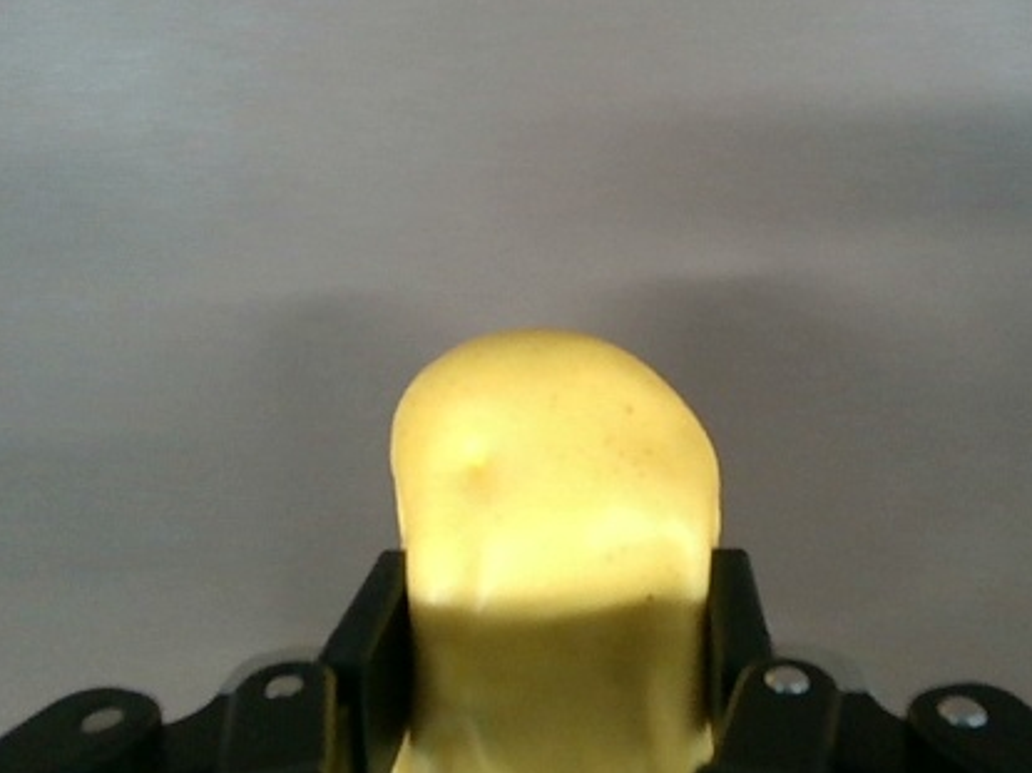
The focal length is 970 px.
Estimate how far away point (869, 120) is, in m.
0.246
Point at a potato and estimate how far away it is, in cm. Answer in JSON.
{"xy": [558, 570], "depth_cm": 13.4}
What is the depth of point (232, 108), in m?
0.239
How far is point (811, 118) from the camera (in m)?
0.245
